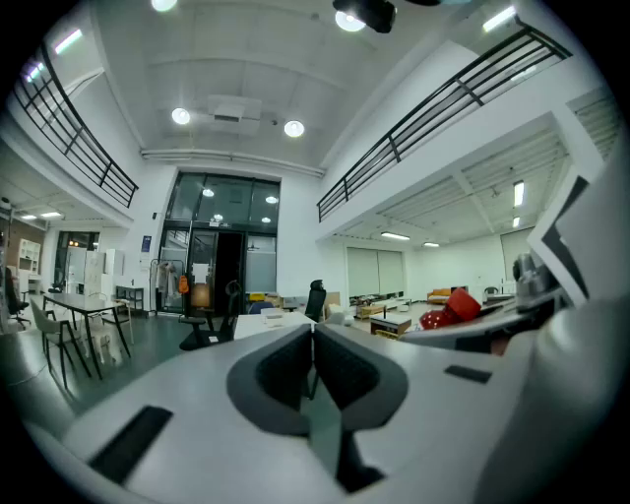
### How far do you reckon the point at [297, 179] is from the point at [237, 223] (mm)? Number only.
2512

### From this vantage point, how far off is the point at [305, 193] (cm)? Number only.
488.3

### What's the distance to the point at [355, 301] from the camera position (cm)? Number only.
505.0

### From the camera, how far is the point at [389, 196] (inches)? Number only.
83.8

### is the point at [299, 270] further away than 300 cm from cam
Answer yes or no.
yes

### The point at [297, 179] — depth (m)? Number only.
4.844

